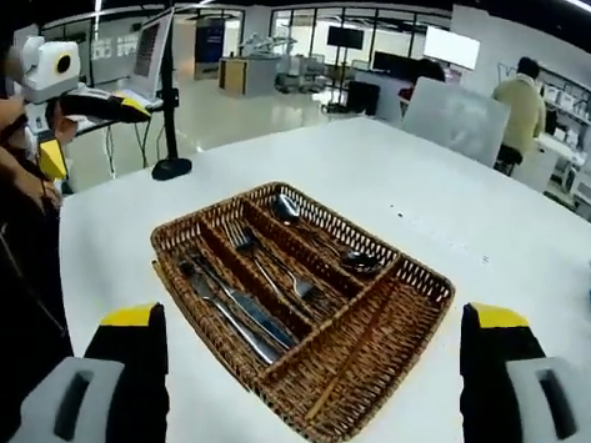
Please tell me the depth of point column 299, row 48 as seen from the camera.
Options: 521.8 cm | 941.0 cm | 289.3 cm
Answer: 521.8 cm
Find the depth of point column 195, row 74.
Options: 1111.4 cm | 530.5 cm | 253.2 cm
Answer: 530.5 cm
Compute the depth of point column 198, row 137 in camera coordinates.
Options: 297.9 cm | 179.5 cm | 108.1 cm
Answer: 297.9 cm
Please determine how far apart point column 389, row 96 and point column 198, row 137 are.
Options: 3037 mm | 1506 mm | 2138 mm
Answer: 3037 mm
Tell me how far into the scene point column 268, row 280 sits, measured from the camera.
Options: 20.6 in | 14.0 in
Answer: 14.0 in
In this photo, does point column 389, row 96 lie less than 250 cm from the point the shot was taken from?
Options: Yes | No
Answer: No
